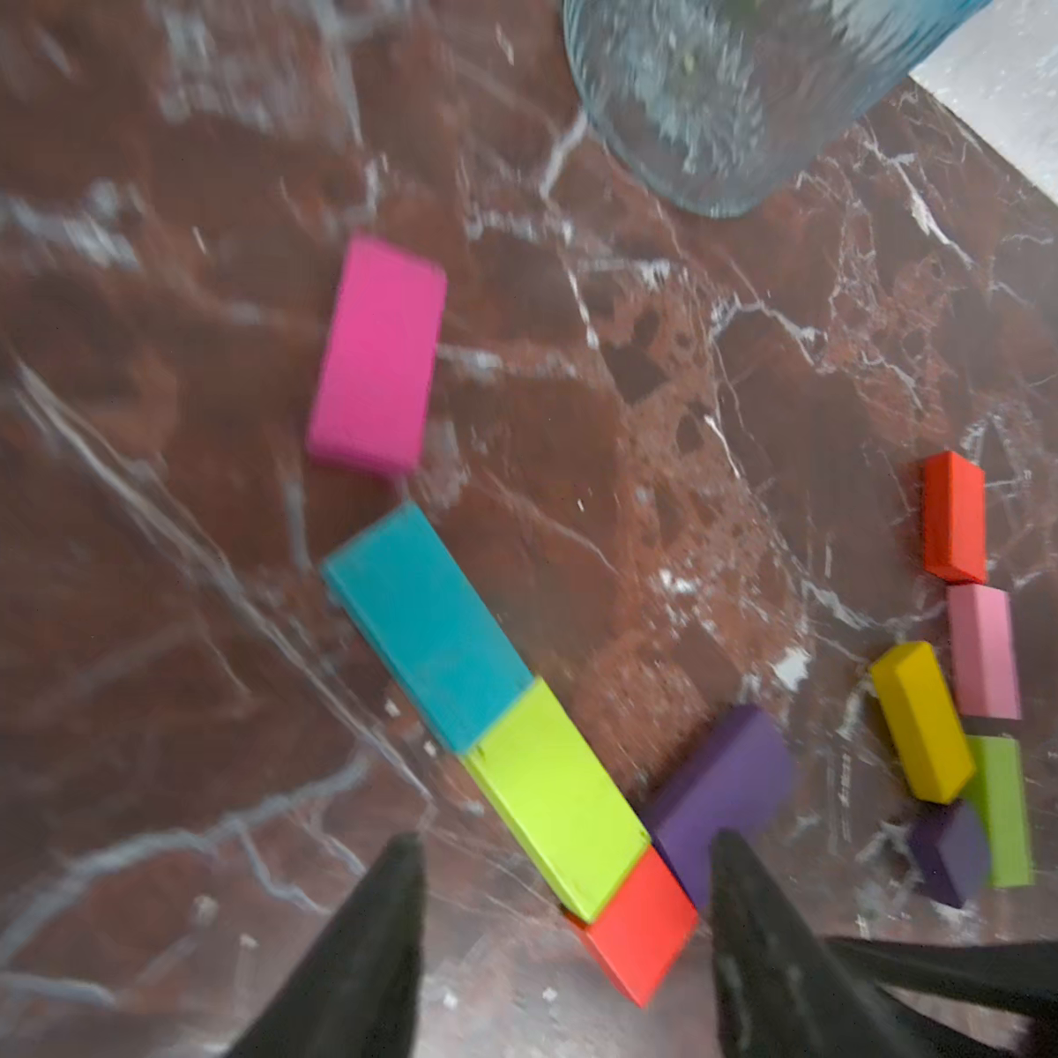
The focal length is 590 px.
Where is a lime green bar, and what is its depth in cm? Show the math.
Pixel: (544, 780)
Edge pixels: (500, 717), (619, 887)
Size in pixels = √((619 − 500)² + (887 − 717)²) = 208 px
True size ≈ 6.0 cm
Distance = focal length × true size ÷ size in pixels = 590 × 6.0 ÷ 208 = 17.0 cm
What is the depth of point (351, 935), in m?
0.073
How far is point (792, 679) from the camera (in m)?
0.243
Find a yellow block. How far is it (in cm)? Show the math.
Pixel: (908, 681)
Edge pixels: (891, 735), (956, 712)
Size in pixels = √((956 − 891)² + (735 − 712)²) = 69 px
True size ≈ 3.2 cm
Distance = focal length × true size ÷ size in pixels = 590 × 3.2 ÷ 69 = 27.4 cm
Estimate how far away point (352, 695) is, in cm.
16.3
